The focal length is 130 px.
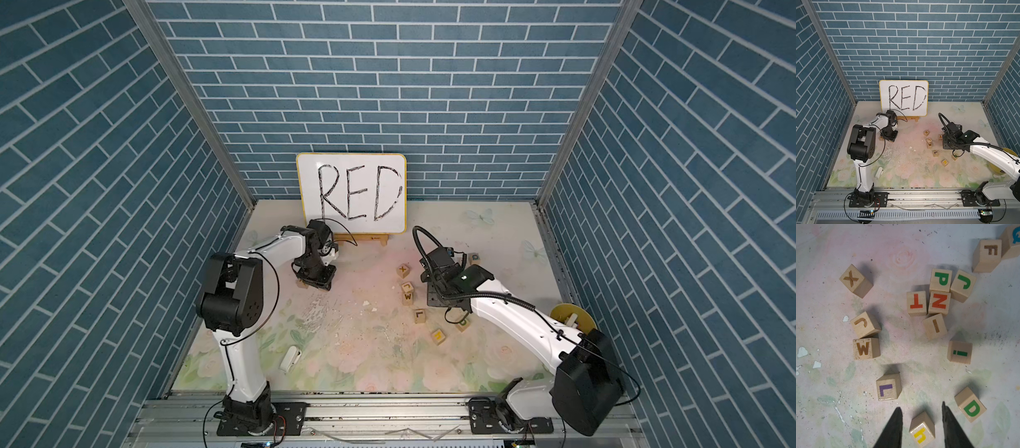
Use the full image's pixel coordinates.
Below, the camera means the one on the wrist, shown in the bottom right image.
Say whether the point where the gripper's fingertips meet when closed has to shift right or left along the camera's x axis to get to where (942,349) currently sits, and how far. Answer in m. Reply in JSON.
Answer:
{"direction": "right", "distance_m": 0.051}

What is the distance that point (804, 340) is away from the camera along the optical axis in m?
0.251

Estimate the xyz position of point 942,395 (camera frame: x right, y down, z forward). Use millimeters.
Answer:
(59, 95, 207)

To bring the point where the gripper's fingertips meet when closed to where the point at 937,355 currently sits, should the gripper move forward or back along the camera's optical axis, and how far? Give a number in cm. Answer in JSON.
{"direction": "forward", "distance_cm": 11.7}

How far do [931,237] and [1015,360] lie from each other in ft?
0.783

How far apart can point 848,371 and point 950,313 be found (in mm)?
204

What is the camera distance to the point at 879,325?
0.733ft

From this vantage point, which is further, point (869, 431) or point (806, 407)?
point (806, 407)

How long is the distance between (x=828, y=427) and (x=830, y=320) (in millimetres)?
182

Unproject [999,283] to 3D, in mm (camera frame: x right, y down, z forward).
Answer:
(151, -80, 197)

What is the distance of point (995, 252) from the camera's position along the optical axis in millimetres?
172

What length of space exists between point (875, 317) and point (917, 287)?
0.089m

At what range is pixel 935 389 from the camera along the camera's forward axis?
0.686 feet

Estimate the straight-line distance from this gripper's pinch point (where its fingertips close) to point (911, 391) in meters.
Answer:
0.127

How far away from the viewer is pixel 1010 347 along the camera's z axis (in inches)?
7.54

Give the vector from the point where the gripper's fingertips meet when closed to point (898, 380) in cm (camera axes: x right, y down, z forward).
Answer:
(-2.3, 1.6, 11.5)

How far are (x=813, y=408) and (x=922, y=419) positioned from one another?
0.204 m

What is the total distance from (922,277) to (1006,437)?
0.286 metres

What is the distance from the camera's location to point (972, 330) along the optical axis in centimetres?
20.2

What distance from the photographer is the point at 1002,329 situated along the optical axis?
19.4 centimetres

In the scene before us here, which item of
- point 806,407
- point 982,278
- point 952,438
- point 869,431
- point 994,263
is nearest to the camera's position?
point 952,438

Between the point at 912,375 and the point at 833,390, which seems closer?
the point at 912,375

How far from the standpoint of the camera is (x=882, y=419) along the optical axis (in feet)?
0.731

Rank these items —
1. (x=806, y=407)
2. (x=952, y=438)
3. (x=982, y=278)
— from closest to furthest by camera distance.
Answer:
(x=952, y=438) < (x=982, y=278) < (x=806, y=407)

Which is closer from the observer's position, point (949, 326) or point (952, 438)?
point (952, 438)

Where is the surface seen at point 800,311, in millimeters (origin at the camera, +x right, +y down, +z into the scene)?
(-199, -42, 255)

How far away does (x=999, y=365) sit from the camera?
0.194 meters
